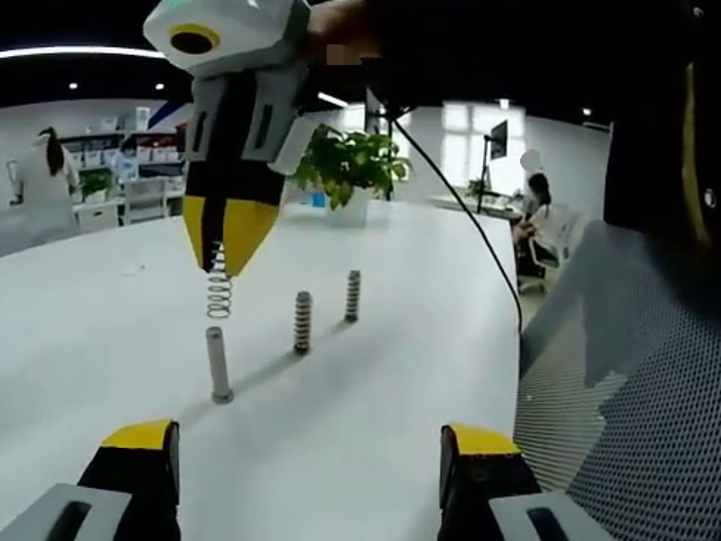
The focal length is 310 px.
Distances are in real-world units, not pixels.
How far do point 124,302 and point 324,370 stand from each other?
294mm

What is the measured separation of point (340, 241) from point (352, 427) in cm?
59.2

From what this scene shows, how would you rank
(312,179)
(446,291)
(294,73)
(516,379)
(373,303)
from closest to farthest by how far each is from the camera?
(294,73) < (516,379) < (373,303) < (446,291) < (312,179)

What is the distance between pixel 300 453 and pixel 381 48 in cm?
28.1

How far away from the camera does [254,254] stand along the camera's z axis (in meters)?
0.587

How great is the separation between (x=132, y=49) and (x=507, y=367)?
522.0 centimetres

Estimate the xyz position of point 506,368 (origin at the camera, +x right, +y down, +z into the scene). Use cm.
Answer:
(14.5, 9.3, 27.2)

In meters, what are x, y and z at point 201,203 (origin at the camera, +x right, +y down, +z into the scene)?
(-0.093, -0.041, 0.165)

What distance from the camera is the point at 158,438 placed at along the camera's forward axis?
7.7 cm

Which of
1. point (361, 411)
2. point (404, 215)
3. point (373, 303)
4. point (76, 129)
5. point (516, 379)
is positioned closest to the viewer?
point (361, 411)

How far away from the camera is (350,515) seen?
0.413ft

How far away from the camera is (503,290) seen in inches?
19.57

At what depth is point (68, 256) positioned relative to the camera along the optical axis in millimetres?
508

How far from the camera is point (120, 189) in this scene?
2487mm

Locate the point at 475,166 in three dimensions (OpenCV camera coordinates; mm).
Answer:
(1899, -1683, 4664)

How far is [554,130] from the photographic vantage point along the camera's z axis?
404.6cm

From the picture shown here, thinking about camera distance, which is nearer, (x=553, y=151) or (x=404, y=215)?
(x=404, y=215)

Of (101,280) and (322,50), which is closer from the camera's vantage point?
(322,50)

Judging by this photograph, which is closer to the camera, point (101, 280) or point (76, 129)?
point (101, 280)

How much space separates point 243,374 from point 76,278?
439 mm

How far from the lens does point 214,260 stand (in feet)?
0.572

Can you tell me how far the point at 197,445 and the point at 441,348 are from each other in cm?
24.0

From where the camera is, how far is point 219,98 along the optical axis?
0.157 metres
